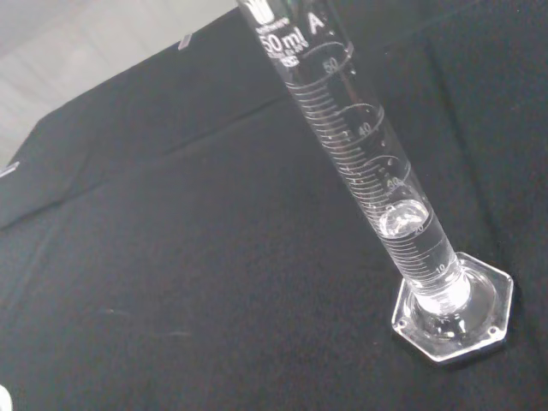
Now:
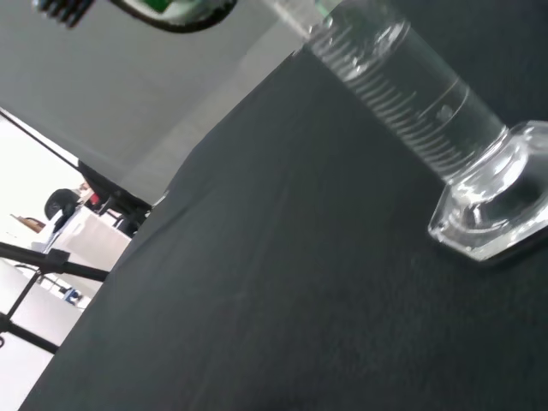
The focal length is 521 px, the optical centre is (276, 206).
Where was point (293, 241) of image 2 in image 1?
[237, 288]
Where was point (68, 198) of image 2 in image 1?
out of view
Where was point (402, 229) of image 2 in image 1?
[358, 309]
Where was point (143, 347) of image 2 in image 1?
[50, 362]
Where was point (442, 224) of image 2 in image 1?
[402, 323]
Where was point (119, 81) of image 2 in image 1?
out of view
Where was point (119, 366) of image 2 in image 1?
[17, 378]
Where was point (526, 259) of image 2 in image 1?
[469, 366]
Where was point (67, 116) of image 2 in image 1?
out of view
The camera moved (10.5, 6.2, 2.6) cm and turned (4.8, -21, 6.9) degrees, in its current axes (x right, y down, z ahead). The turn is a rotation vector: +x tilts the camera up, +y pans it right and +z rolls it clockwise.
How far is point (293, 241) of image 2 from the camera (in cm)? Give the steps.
Match in image 1: (237, 288)
Lens distortion: small
With the camera's turn undone = (237, 288) rotated by (-4.8, 21, -6.9) degrees = (447, 331)
Disparity in x = 447 - 293 = 154 px
Pixels from centre = 447 - 276 = 171 px
Depth = (focal length × move right - pixels from centre × move ahead) / disparity = (521 × 10.5 - 171 × 2.6) / 154 = (5470.5 - 444.6) / 154 = 5025.9 / 154 = 32.6 cm
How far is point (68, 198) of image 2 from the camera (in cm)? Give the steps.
Match in image 1: out of view, so can't triangulate
Estimated depth ≈ 386.6 cm
